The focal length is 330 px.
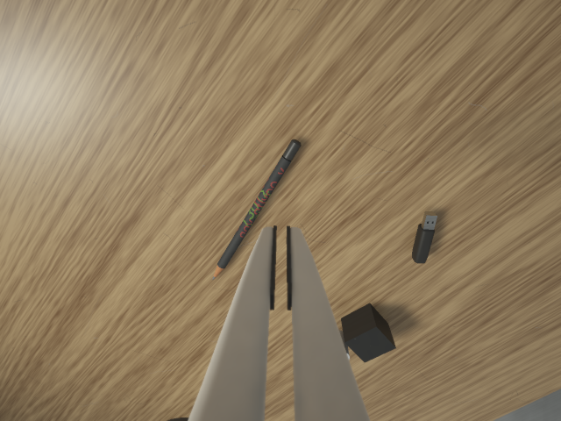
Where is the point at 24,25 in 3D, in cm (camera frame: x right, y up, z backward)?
(-15.9, 11.5, -20.3)

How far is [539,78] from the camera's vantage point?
0.204 m

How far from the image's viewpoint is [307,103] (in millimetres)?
217

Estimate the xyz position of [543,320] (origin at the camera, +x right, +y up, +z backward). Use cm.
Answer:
(23.7, -9.9, -29.4)

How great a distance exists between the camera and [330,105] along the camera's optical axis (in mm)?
217

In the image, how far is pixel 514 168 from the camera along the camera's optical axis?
0.231 meters

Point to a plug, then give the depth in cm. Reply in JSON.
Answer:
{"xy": [424, 238], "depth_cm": 24.6}

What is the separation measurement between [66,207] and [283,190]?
0.575 feet

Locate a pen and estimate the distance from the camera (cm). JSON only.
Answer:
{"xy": [259, 204], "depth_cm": 24.5}

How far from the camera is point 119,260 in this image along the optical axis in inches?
11.21

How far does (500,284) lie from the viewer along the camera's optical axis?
0.278 metres

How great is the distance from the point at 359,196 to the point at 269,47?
0.120 m

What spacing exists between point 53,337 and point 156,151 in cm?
24.3

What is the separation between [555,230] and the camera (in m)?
0.252

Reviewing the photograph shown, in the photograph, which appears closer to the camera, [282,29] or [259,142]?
[282,29]

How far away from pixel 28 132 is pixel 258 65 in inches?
6.82

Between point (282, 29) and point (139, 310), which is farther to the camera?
point (139, 310)

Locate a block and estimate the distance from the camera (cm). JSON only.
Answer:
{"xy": [367, 333], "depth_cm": 27.3}

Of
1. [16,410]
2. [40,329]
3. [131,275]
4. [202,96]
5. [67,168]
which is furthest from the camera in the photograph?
[16,410]

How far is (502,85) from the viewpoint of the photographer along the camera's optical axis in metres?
0.207
